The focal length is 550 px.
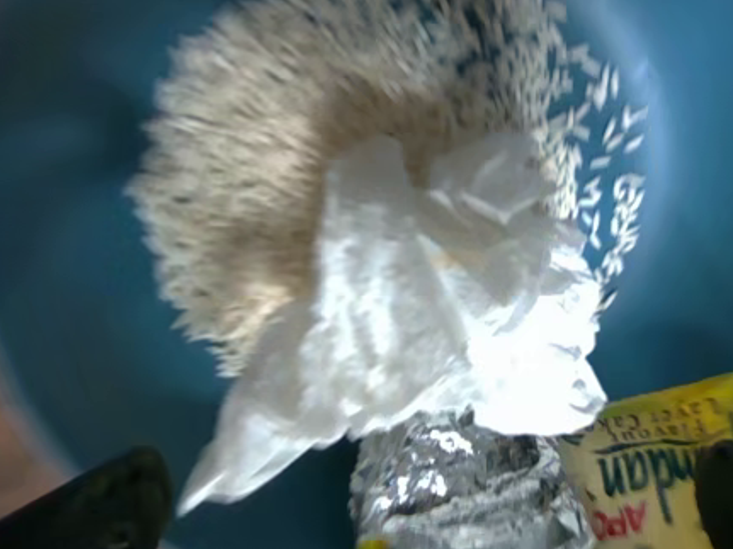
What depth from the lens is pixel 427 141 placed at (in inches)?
6.18

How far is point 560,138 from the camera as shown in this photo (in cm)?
16.3

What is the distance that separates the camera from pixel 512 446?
0.151 meters

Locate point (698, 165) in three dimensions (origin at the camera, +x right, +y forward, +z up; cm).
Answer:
(10.3, 16.0, 3.4)

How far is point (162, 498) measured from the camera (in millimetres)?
98

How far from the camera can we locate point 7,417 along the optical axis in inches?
6.70

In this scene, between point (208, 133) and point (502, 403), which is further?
point (208, 133)

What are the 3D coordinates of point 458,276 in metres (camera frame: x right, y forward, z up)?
(0.020, 0.120, 0.000)

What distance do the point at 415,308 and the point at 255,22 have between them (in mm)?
84

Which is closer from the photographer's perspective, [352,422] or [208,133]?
[352,422]

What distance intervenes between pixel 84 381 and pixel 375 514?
0.260 ft

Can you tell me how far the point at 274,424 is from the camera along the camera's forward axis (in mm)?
127

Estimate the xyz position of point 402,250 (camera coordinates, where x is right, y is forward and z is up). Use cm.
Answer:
(0.8, 12.2, 0.5)

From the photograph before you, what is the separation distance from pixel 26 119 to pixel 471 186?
0.311 feet

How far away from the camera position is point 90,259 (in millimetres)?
138

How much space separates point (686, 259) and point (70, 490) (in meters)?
0.168

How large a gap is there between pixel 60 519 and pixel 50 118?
87 mm

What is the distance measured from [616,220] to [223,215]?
122mm

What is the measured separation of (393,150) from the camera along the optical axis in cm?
14.5

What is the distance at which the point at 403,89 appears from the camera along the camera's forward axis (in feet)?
0.503
